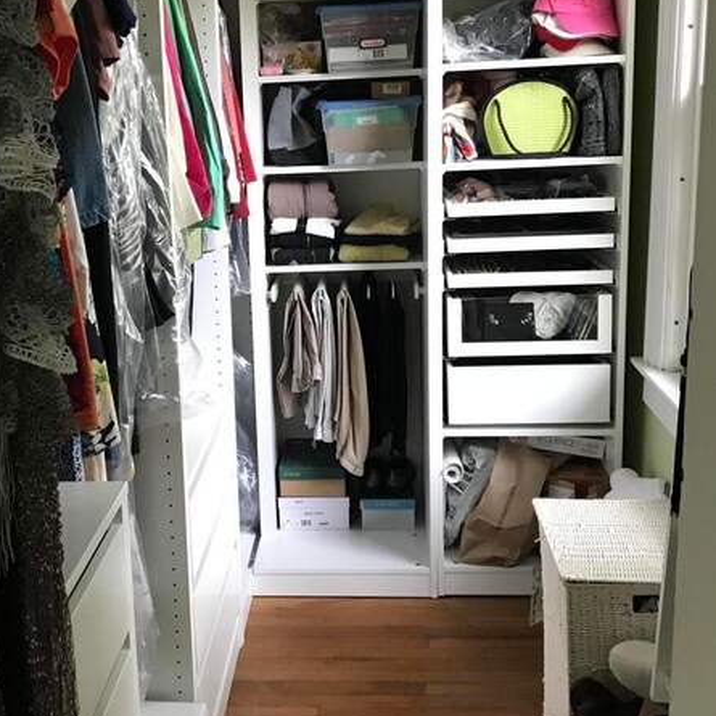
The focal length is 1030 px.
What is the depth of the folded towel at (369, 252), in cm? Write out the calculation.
Opposite edges: (338, 253), (410, 253)
Physical size ~ 22.5 cm
Size in pixels = 410 - 338 = 72 px
Distance = focal length * physical size / size in pixels = 1030 * 22.5 / 72 = 321.9 cm
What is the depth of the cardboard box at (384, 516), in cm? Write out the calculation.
Opposite edges: (360, 514), (415, 514)
Physical size ~ 18.8 cm
Size in pixels = 415 - 360 = 55 px
Distance = focal length * physical size / size in pixels = 1030 * 18.8 / 55 = 352.1 cm
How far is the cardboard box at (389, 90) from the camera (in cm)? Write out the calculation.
Opposite edges: (370, 90), (413, 87)
Physical size ~ 13.5 cm
Size in pixels = sqrt((413 - 370)**2 + (90 - 87)**2) = 43 px
Distance = focal length * physical size / size in pixels = 1030 * 13.5 / 43 = 323.4 cm
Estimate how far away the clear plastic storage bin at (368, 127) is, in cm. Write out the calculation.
Opposite edges: (322, 129), (418, 124)
Physical size ~ 29.7 cm
Size in pixels = sqrt((418 - 322)**2 + (129 - 124)**2) = 96 px
Distance = focal length * physical size / size in pixels = 1030 * 29.7 / 96 = 318.7 cm
